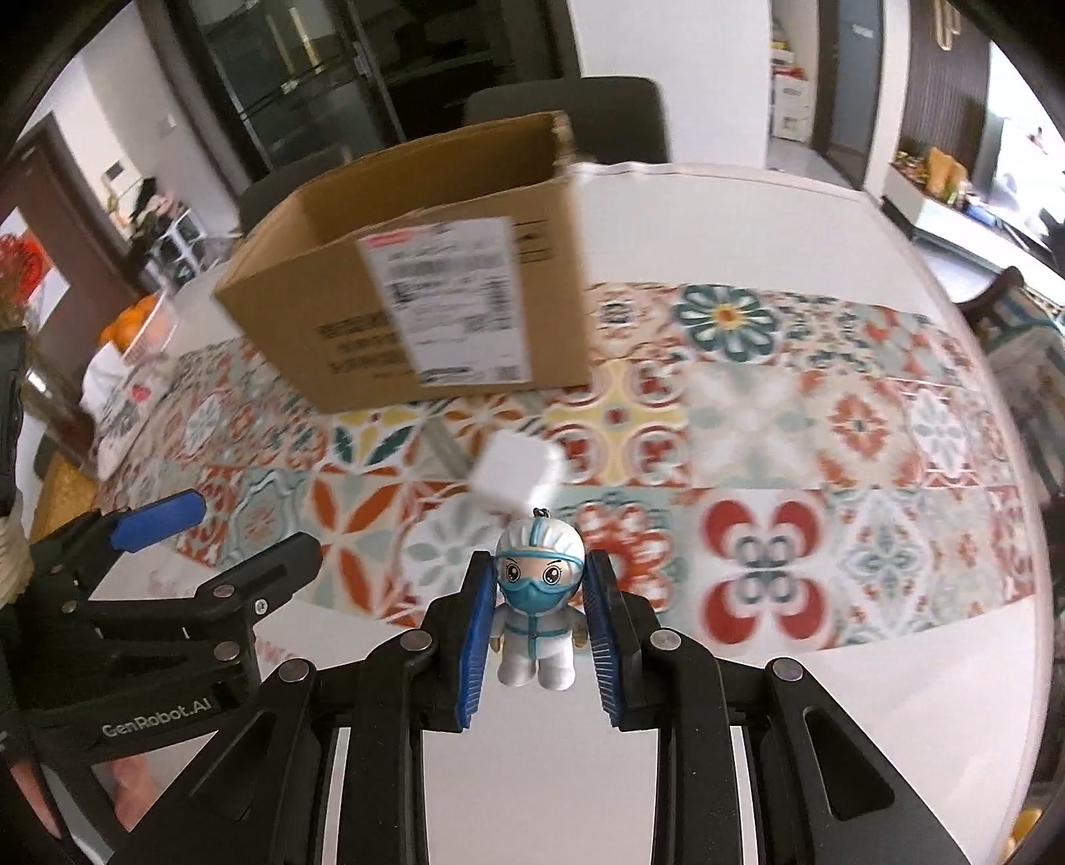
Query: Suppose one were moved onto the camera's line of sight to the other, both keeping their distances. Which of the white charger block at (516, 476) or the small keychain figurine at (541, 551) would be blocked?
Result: the white charger block
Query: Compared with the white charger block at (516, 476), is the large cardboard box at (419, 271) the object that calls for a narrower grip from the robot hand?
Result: no
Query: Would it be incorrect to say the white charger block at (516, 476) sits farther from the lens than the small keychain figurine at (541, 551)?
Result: no
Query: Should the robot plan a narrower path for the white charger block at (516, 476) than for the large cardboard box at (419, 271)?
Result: yes
